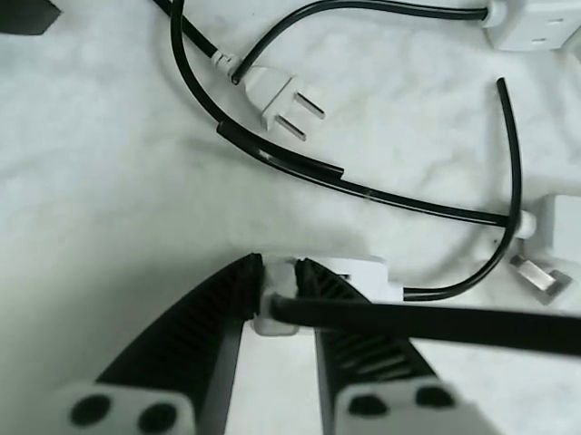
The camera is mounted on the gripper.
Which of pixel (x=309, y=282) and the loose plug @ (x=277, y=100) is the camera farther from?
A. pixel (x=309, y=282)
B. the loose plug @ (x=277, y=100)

B. the loose plug @ (x=277, y=100)

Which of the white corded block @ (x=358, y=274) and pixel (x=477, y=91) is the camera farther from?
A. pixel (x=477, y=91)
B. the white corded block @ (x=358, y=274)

A. pixel (x=477, y=91)

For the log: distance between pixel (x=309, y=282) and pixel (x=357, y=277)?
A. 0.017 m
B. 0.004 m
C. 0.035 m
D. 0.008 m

C. 0.035 m

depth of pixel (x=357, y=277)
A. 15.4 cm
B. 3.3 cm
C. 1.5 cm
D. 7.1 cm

A. 15.4 cm

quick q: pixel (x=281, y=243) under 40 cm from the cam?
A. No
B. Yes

B. Yes

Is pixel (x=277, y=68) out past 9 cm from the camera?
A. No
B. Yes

B. Yes

